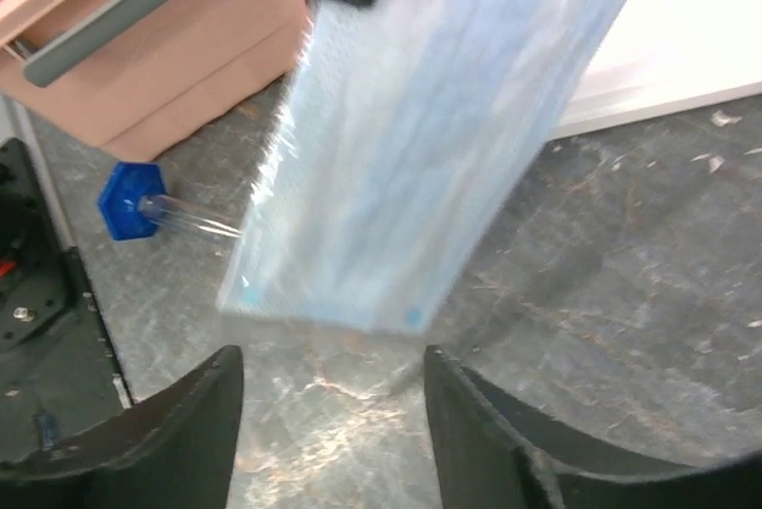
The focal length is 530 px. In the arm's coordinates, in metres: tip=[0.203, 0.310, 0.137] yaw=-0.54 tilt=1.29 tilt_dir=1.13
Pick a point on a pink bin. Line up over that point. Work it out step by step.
Pink bin: pixel (131, 70)
Spot straight below the gripper: (425, 420)
Error right in the picture ≈ -0.145 m
Error up in the picture ≈ 0.200 m
Picture right, in the arm's axes = (cos(yaw), sin(yaw)) = (cos(-0.54), sin(-0.54)) = (0.858, -0.514)
Picture up, in the arm's axes = (-sin(yaw), cos(yaw)) = (0.514, 0.858)
Move = error right × picture right + error up × picture up = -0.145 × (0.858, -0.514) + 0.200 × (0.514, 0.858) = (-0.022, 0.246) m
Goal = tip + move = (0.203, 0.310) + (-0.022, 0.246) = (0.181, 0.556) m
Length of the move = √((-0.022)² + 0.246²) = 0.247 m
Lined up already (within 0.02 m)? 0.247 ≥ 0.02, so no
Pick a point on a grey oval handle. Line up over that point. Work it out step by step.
Grey oval handle: pixel (77, 43)
Spot straight below the gripper: (425, 420)
Error right in the picture ≈ -0.132 m
Error up in the picture ≈ 0.167 m
Picture right, in the arm's axes = (cos(yaw), sin(yaw)) = (cos(-0.54), sin(-0.54)) = (0.858, -0.514)
Picture up, in the arm's axes = (-sin(yaw), cos(yaw)) = (0.514, 0.858)
Move = error right × picture right + error up × picture up = -0.132 × (0.858, -0.514) + 0.167 × (0.514, 0.858) = (-0.027, 0.211) m
Goal = tip + move = (0.203, 0.310) + (-0.027, 0.211) = (0.176, 0.521) m
Length of the move = √((-0.027)² + 0.211²) = 0.213 m
Lined up already (within 0.02 m)? 0.213 ≥ 0.02, so no
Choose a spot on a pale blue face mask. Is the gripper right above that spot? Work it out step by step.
Pale blue face mask: pixel (437, 79)
Spot straight below the gripper: (425, 420)
Error right in the picture ≈ 0.037 m
Error up in the picture ≈ 0.080 m
Picture right, in the arm's axes = (cos(yaw), sin(yaw)) = (cos(-0.54), sin(-0.54)) = (0.858, -0.514)
Picture up, in the arm's axes = (-sin(yaw), cos(yaw)) = (0.514, 0.858)
Move = error right × picture right + error up × picture up = 0.037 × (0.858, -0.514) + 0.080 × (0.514, 0.858) = (0.073, 0.050) m
Goal = tip + move = (0.203, 0.310) + (0.073, 0.050) = (0.276, 0.360) m
Length of the move = √(0.073² + 0.050²) = 0.088 m
Lined up (within 0.02 m)? 0.088 ≥ 0.02, so no
